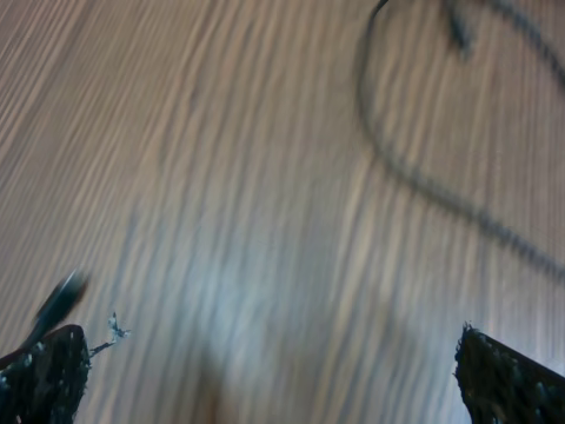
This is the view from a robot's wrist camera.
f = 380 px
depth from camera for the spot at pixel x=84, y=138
about 232 mm
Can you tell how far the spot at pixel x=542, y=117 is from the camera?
about 230 mm
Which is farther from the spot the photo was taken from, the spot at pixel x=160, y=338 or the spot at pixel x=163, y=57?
the spot at pixel x=163, y=57
